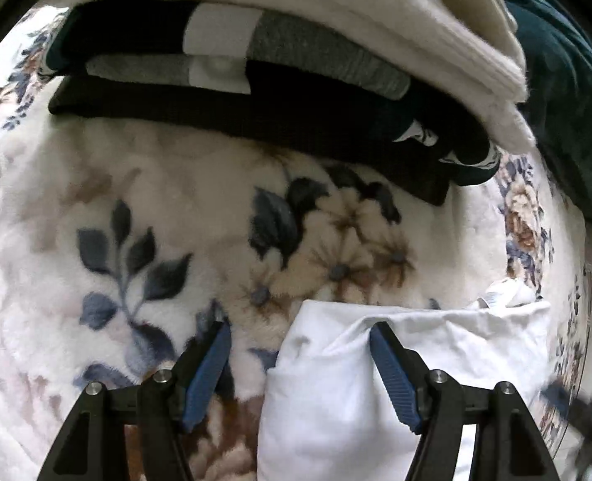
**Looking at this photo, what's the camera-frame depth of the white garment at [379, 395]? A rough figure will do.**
Looks like 11 cm.

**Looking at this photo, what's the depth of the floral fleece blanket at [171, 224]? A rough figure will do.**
Looks like 12 cm.

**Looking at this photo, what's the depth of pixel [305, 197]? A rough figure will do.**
Looks like 14 cm.

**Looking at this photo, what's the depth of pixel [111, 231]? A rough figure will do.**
Looks like 10 cm.

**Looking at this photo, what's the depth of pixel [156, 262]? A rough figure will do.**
Looks like 11 cm.

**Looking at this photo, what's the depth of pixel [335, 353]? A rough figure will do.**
Looks like 12 cm.

